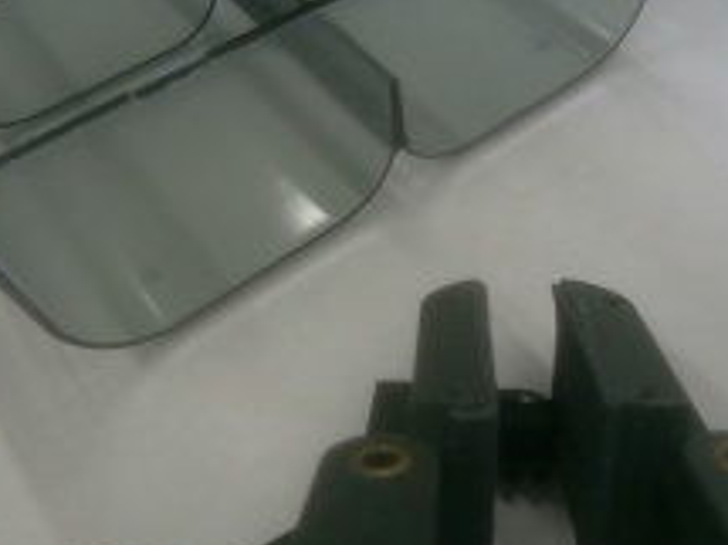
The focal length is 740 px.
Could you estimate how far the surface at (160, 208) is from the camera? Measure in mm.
approximately 109 mm
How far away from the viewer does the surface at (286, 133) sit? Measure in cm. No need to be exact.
approximately 12 cm
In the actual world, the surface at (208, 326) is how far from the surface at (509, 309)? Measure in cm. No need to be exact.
approximately 5 cm
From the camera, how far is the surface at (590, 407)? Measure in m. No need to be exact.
approximately 0.07 m
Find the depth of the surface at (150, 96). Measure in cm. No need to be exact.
approximately 9 cm
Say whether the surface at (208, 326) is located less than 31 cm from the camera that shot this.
yes
